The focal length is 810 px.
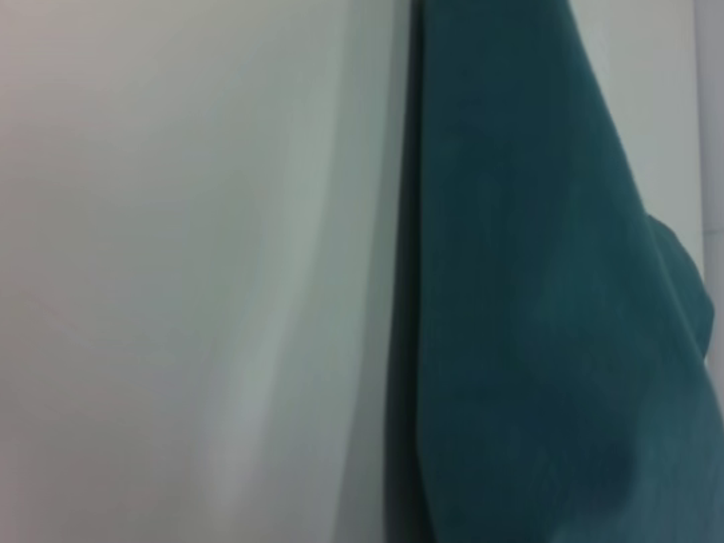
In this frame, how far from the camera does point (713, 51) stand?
1008 millimetres

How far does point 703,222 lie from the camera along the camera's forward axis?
920 millimetres

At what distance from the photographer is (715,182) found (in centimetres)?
93.5

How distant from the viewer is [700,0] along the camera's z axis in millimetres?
1049

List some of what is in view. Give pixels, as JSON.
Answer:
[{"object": "blue shirt", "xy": [554, 331]}]

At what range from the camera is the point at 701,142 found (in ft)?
3.168

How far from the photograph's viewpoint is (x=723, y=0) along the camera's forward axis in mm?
1032

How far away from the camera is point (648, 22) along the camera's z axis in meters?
0.704
